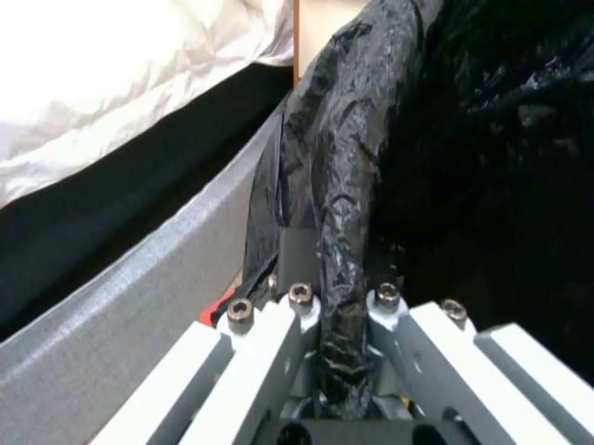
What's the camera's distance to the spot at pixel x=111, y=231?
Approx. 43.5 centimetres.

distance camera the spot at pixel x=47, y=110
Approx. 31.8 centimetres.

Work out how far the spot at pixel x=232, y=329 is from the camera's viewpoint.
Approx. 9.1 centimetres.

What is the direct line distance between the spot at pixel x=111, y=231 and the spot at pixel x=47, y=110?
Approx. 15.3 centimetres.

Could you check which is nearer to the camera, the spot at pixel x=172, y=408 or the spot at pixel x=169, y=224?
The spot at pixel x=172, y=408.

